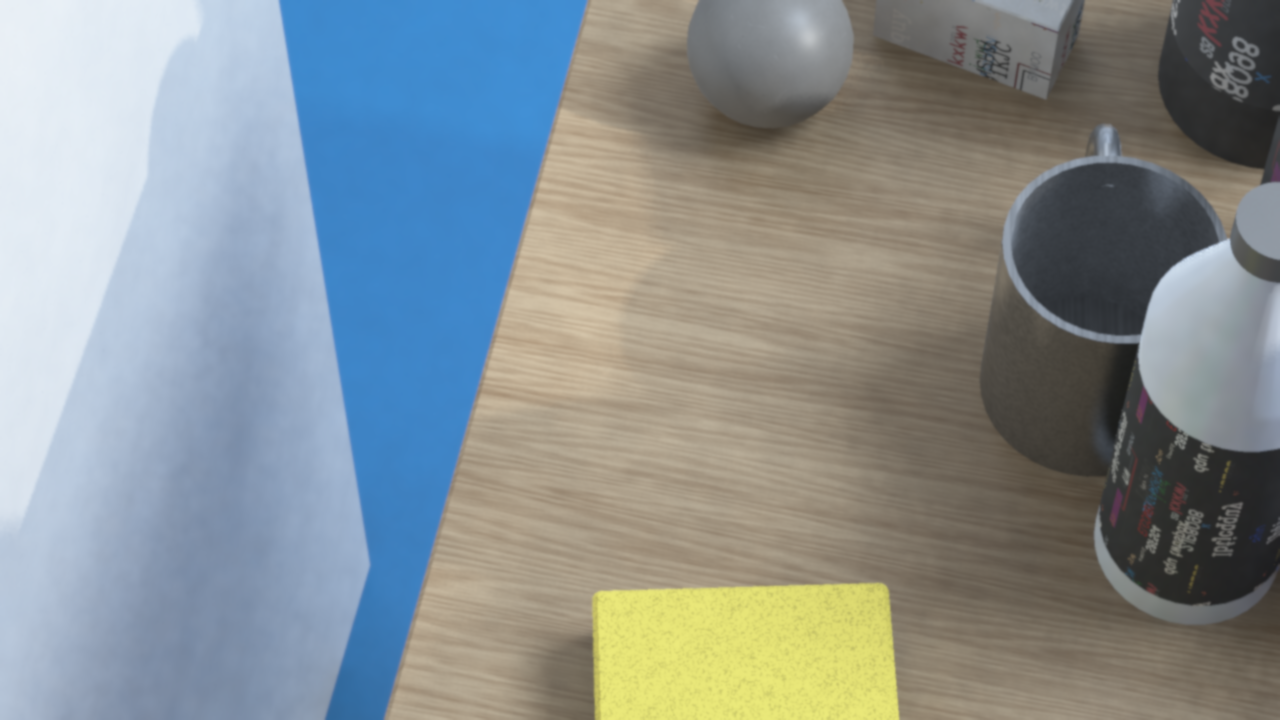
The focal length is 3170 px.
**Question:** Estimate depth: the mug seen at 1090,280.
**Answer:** 122.7 cm

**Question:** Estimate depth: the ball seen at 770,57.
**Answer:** 123.5 cm

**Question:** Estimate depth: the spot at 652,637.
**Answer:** 112.8 cm

